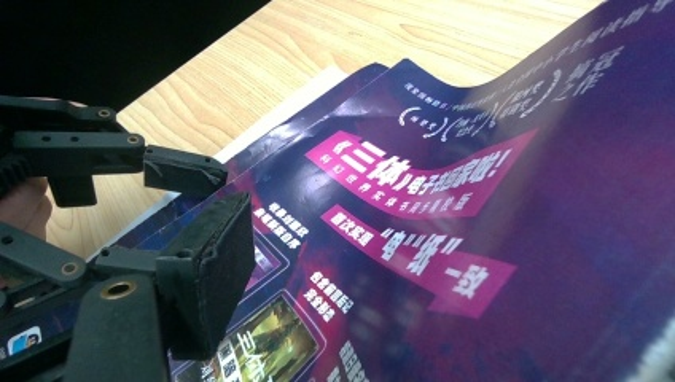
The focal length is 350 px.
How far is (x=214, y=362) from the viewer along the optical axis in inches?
5.26

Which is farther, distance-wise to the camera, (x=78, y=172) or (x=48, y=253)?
(x=78, y=172)

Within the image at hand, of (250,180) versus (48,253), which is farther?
(250,180)

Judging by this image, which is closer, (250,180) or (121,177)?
(250,180)

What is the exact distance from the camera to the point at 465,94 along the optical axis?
0.564 ft

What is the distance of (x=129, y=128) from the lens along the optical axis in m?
0.301

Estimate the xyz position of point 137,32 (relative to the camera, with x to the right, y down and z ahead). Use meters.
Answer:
(-0.634, -0.506, 1.096)

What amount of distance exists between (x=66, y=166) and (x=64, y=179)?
0.056ft

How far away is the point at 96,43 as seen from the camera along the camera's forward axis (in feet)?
3.388

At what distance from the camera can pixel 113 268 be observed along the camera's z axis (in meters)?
0.125

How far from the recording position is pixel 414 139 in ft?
0.567

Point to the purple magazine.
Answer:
(444, 239)

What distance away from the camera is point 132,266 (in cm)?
12.7

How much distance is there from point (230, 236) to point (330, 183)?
0.293 ft

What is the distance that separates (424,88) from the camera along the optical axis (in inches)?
7.36

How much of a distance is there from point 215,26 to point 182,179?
130.1cm

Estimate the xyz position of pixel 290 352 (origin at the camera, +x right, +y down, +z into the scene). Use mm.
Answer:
(-17, 61, 130)

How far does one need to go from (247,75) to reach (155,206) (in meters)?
0.134
